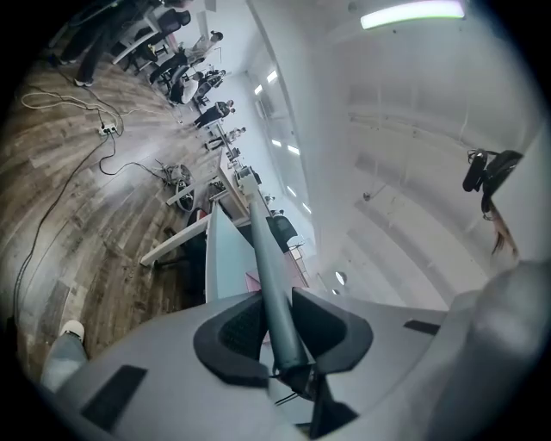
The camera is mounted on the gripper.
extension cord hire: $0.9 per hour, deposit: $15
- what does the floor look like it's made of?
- wood or wood-look planks
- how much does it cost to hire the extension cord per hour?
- it costs $0.9 per hour to hire the extension cord.
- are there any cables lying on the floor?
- yes, there are some cables running across the floor.
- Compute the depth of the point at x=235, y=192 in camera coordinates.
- Roughly 1.43 m from the viewpoint.
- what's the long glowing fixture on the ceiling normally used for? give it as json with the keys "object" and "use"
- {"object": "ceiling light", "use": "lighting up the room"}
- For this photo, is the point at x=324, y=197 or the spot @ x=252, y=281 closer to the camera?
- The nearer one is the spot @ x=252, y=281.
